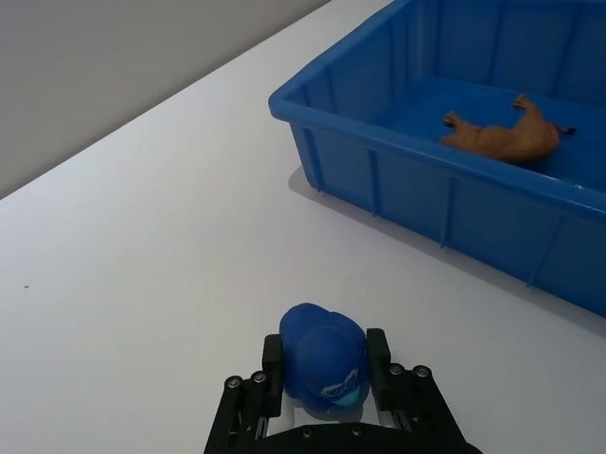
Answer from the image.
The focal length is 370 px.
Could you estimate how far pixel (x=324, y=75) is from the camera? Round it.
23 centimetres

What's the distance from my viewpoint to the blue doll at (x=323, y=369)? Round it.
15 centimetres

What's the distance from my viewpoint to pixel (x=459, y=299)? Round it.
19 centimetres

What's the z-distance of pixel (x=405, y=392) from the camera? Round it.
14 centimetres

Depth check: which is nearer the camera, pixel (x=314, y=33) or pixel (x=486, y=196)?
pixel (x=486, y=196)

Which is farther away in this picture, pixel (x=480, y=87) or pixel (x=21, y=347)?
pixel (x=480, y=87)

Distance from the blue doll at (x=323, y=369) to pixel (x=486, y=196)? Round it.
10 centimetres

